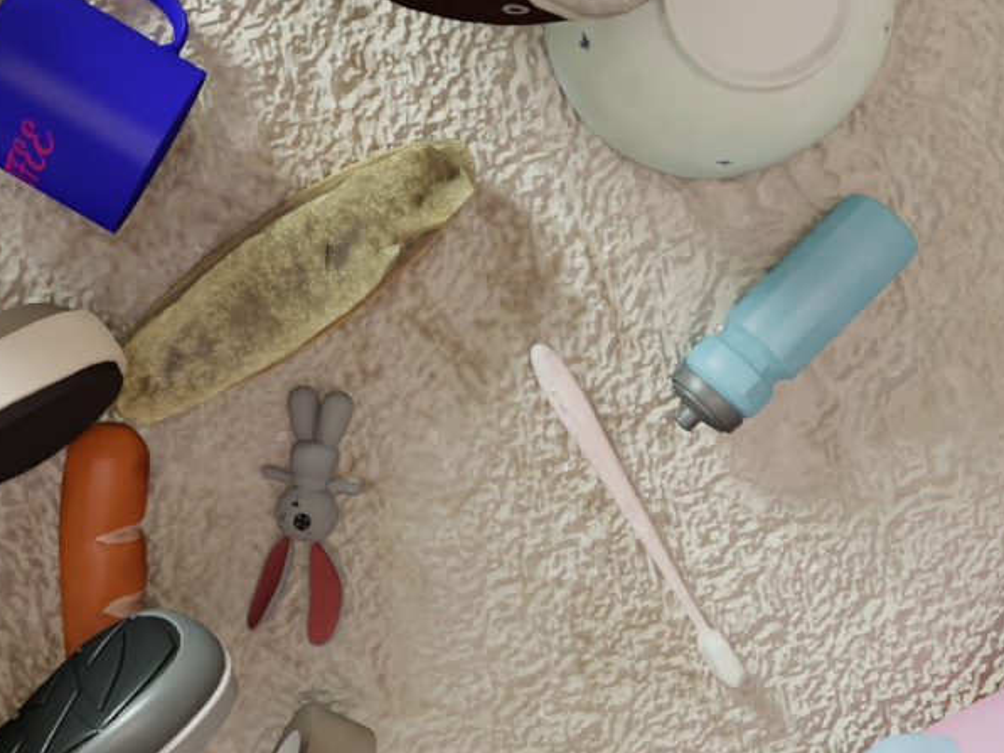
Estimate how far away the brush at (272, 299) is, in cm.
67.7
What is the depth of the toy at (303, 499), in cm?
69.1
